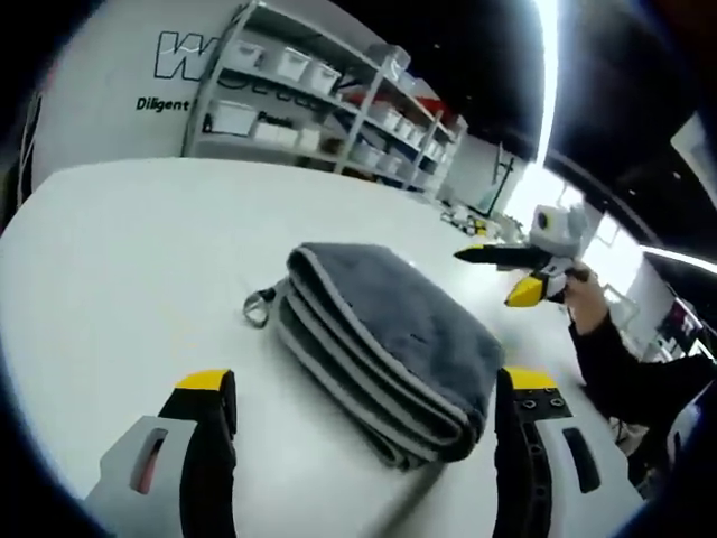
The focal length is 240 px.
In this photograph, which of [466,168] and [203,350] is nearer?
[203,350]

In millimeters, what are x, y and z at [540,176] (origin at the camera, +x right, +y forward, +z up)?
(4346, 4277, 2217)

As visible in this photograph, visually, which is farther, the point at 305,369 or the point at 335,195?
the point at 335,195

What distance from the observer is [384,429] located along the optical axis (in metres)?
0.115

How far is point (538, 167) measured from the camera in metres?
4.241

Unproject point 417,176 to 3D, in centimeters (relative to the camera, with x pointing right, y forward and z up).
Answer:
(102.4, 413.6, 169.6)

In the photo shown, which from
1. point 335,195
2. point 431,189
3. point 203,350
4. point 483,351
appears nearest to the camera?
point 203,350

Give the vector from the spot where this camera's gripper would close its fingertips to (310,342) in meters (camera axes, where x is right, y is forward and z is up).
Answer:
(-0.032, 0.027, 0.000)

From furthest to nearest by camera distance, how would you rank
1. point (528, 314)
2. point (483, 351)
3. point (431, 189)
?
point (431, 189), point (528, 314), point (483, 351)

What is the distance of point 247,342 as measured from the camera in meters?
0.162

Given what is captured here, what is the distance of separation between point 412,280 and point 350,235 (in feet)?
0.735

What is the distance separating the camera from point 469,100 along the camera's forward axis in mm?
3315

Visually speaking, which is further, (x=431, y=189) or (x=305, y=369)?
(x=431, y=189)

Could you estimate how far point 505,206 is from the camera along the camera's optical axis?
498.4 cm

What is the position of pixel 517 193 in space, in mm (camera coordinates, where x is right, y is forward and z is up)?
(3796, 4739, 1818)

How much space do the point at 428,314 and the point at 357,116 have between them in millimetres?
2452

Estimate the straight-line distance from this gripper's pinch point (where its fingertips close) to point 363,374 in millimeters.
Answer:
15

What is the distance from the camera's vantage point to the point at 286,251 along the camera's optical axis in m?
0.298

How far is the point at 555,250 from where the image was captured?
250 millimetres

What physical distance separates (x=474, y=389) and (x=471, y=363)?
2.7 centimetres

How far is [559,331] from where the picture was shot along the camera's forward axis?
476 millimetres

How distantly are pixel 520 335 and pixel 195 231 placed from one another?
549mm

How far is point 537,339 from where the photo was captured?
37.6 cm

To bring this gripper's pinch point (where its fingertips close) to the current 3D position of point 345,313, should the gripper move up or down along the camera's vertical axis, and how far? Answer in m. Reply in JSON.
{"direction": "up", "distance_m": 0.022}

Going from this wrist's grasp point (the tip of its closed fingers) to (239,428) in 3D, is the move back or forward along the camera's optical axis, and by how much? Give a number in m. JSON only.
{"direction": "back", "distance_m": 0.020}

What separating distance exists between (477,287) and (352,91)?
10.113 feet

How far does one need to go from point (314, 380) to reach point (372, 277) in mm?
95
